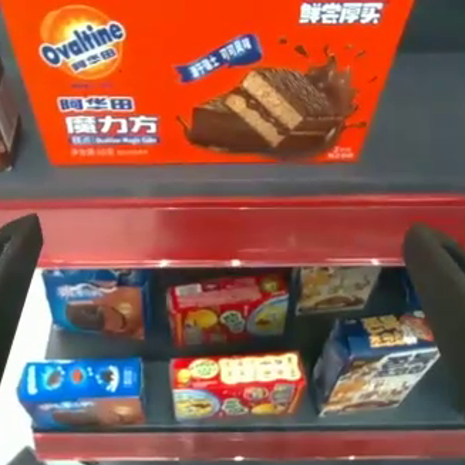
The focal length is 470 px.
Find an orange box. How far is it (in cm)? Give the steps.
Position in the image: (177, 80)
Endpoints: (26, 82), (384, 82)
Size in pixels = 384 - 26 = 358 px
Actual size ≈ 17.0 cm
Depth = focal length × actual size / size in pixels = 470 × 17.0 / 358 = 22.3 cm
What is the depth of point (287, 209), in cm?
24.6
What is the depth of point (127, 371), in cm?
51.0
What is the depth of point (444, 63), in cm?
31.8
